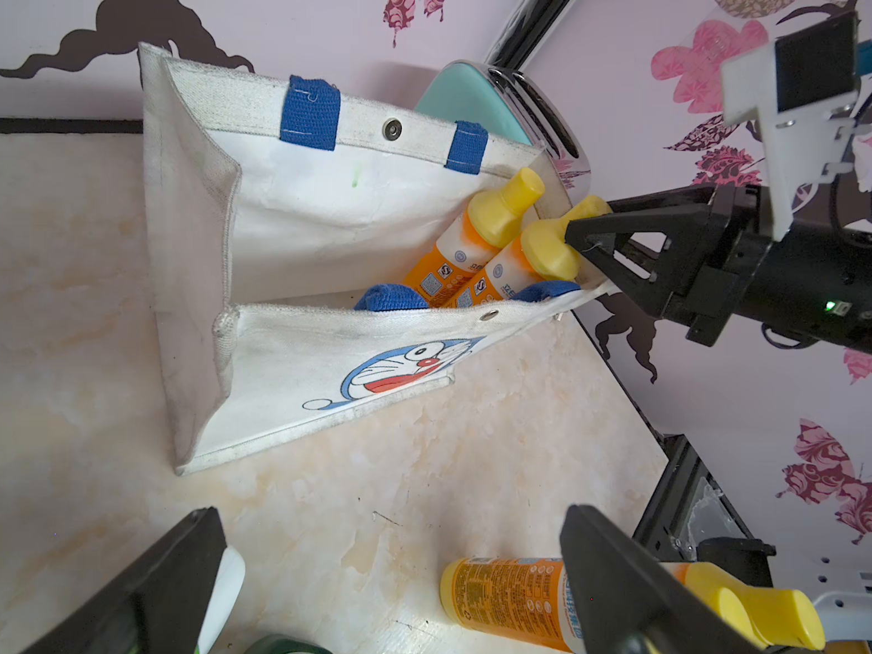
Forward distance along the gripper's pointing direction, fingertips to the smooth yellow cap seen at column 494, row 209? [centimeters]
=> Looks like 26.5 cm.
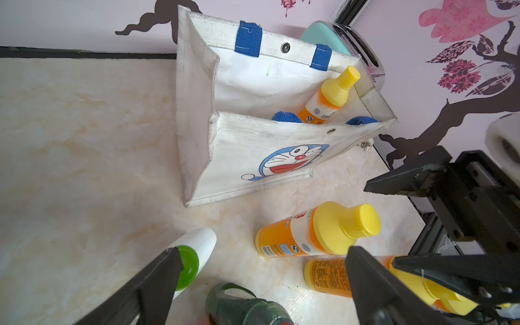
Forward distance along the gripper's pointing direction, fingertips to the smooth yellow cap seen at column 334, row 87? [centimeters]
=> Looks like 27.6 cm.
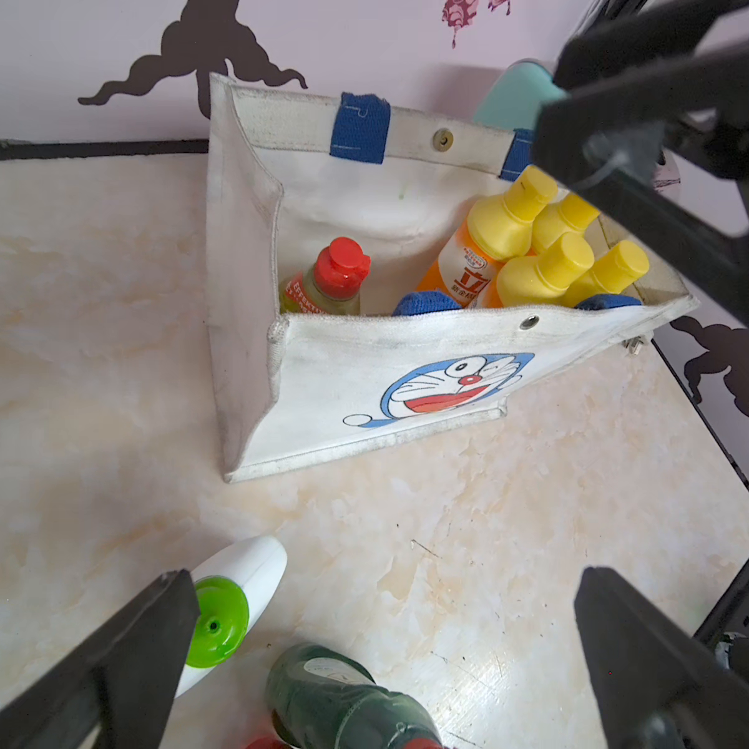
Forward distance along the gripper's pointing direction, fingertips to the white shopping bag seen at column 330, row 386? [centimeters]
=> Looks like 15.0 cm.
